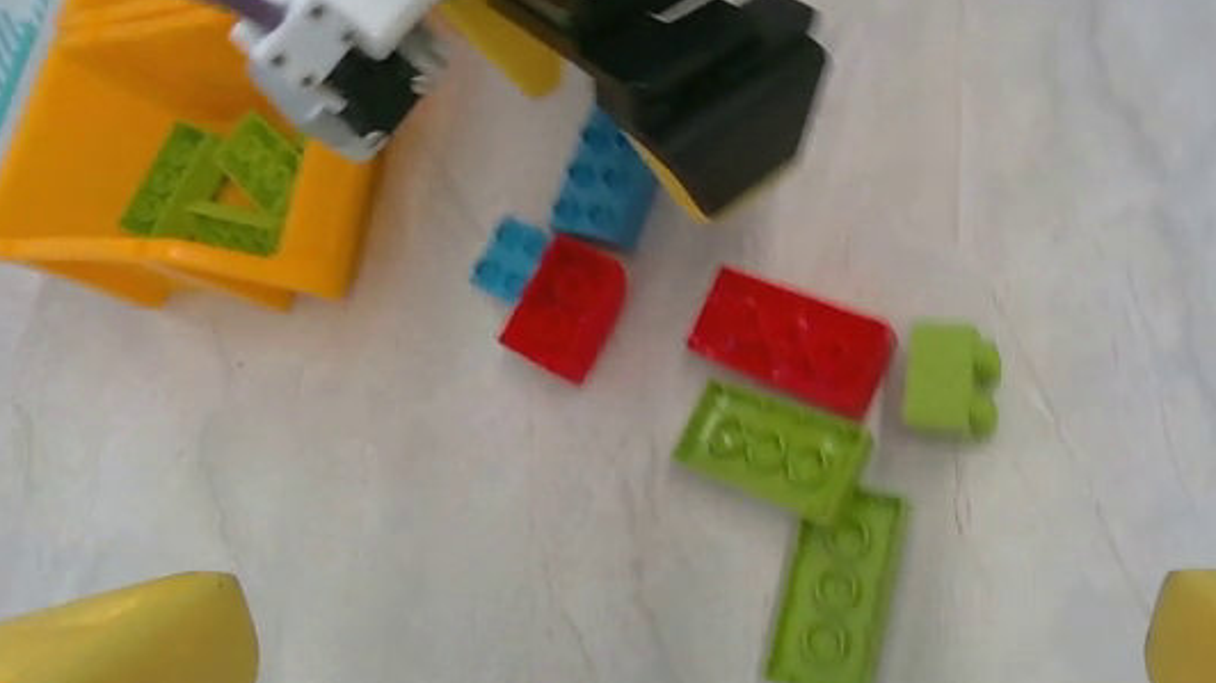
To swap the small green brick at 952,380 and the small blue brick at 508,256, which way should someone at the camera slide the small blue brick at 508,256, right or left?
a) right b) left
a) right
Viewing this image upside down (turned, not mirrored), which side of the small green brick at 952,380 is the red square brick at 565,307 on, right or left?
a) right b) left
a) right
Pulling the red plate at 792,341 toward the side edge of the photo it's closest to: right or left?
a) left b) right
b) right
